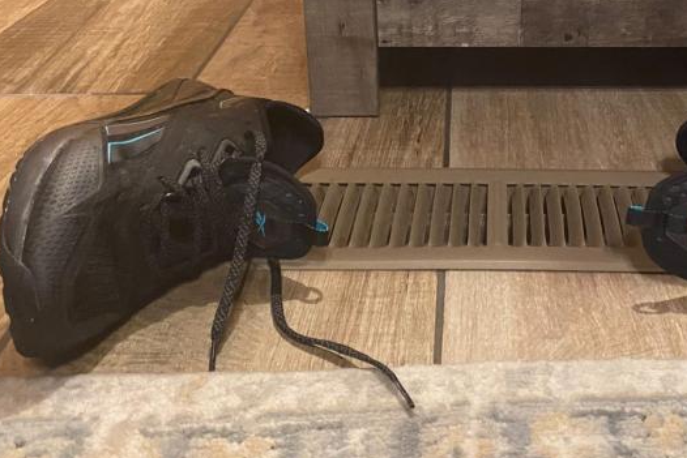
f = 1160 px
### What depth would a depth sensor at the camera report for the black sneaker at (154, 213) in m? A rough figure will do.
0.77 m

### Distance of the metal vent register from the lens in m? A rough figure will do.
0.90 m

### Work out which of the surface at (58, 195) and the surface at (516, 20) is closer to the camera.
The surface at (58, 195)

